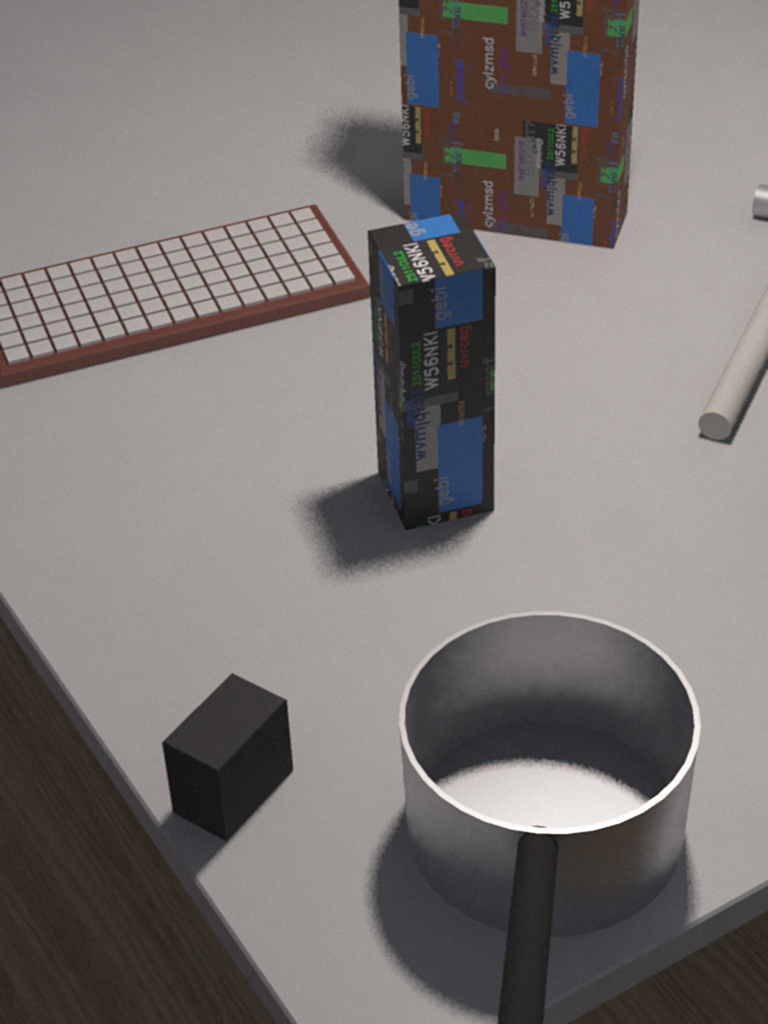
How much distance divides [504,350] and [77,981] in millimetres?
1042

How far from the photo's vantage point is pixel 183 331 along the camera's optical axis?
1566 millimetres

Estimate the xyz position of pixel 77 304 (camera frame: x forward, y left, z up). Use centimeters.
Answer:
(159.0, 24.2, 16.4)

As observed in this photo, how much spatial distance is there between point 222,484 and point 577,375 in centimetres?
28.9

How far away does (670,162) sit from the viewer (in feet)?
5.745

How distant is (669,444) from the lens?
146.4cm

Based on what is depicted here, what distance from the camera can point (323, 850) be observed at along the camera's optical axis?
1.192m

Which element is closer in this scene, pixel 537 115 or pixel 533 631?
pixel 533 631

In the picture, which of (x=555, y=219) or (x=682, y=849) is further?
(x=555, y=219)

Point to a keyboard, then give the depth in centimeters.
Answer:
[172, 293], 159.8 centimeters

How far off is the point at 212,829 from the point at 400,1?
69.9 centimetres

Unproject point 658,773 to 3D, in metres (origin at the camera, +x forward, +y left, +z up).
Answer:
(1.224, -0.167, -0.159)

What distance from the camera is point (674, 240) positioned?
1.661 metres

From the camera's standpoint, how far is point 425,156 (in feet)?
5.407

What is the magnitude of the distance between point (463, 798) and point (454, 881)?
0.082 metres

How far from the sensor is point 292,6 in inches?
78.30

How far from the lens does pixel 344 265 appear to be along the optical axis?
5.311 ft
